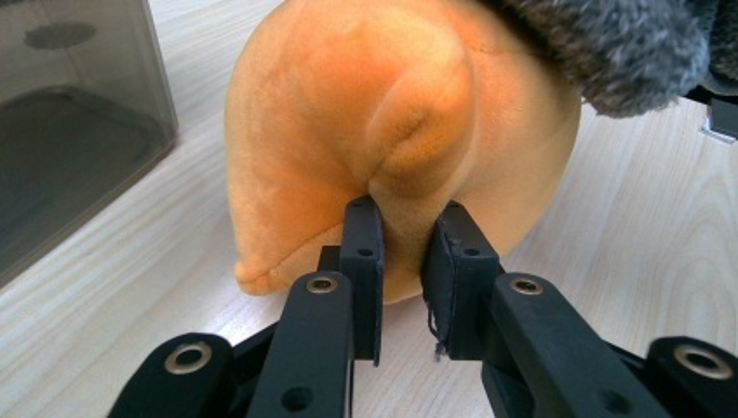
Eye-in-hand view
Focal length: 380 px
[request] quick q: point x=161, y=152 farther from cam than point x=507, y=220?
[reply] Yep.
[request] What distance separates point x=274, y=53 from point x=573, y=241?
[reply] 17.4 cm.
[request] Which is at a greater distance from the camera, point x=274, y=53 or point x=573, y=241?
[reply] Point x=573, y=241.
[request] Is point x=126, y=216 nearer the camera than point x=543, y=155, or is it the reverse?
[reply] Point x=543, y=155.
[request] Distance of point x=622, y=26 from the lens?
[reply] 9.9 cm.
[request] Let me check the distance from point x=622, y=26 to point x=161, y=152.
[reply] 21.7 cm.
